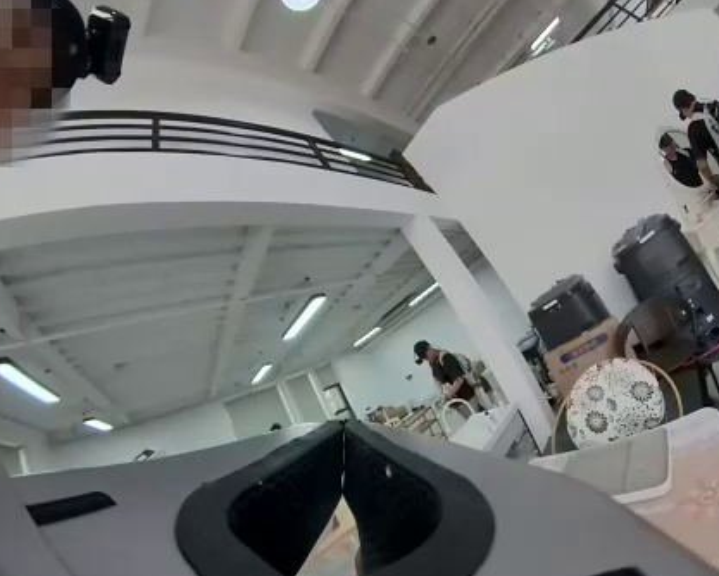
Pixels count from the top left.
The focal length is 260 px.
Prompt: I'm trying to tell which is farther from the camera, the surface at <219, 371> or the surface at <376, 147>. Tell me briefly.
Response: Looks like the surface at <376, 147>.

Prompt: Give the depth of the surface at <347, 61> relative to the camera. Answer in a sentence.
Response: The camera is 3.85 m from the surface at <347, 61>.

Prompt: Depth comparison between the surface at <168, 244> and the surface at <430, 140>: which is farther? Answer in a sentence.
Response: The surface at <430, 140> lies farther out.

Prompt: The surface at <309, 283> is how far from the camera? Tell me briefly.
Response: 2.97 m.

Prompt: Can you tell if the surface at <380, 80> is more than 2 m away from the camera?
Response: yes

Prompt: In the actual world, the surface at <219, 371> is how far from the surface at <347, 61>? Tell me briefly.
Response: ~5.71 m

